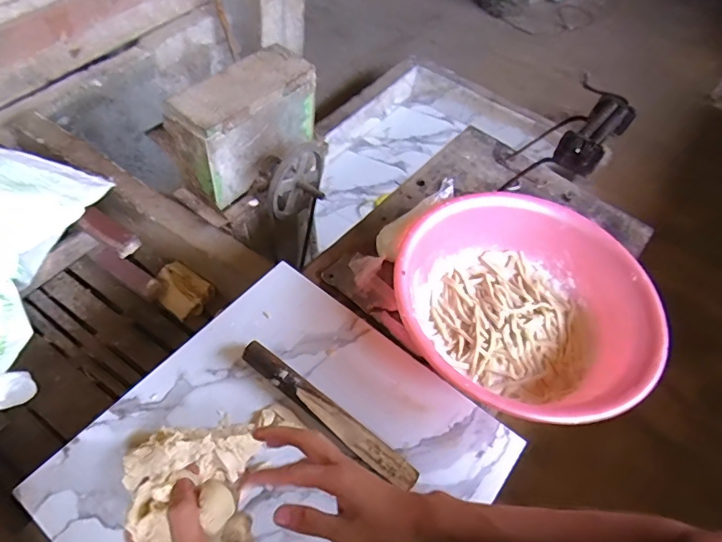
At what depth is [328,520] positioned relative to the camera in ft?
1.344

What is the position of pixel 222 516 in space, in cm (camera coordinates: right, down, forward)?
(-11.0, 19.6, 38.2)

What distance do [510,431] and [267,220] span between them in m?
0.792

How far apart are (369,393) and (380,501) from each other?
1.027 feet

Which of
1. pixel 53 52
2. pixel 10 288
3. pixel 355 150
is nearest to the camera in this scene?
pixel 10 288

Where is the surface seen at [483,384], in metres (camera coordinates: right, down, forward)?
(0.196, 0.181, 0.762)

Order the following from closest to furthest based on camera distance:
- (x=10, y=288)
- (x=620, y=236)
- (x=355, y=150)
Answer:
(x=10, y=288), (x=620, y=236), (x=355, y=150)

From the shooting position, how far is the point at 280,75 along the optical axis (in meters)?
1.097

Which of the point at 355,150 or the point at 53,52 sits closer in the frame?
the point at 53,52

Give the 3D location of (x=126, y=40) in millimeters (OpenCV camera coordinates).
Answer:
(-810, -795, 1654)

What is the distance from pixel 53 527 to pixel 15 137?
3.771ft

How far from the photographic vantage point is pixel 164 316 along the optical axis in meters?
1.195

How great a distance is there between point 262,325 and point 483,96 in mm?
1998

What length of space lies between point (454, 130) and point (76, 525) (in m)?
2.405

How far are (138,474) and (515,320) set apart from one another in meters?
0.610

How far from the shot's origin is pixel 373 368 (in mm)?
759

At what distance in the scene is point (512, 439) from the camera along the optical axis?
709 mm

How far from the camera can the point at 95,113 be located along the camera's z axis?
1.560 meters

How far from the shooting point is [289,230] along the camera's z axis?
4.341 ft

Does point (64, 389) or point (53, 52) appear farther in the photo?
point (53, 52)

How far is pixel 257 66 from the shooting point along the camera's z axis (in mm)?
1103

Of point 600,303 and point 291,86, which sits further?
point 291,86

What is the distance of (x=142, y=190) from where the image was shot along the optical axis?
3.909ft
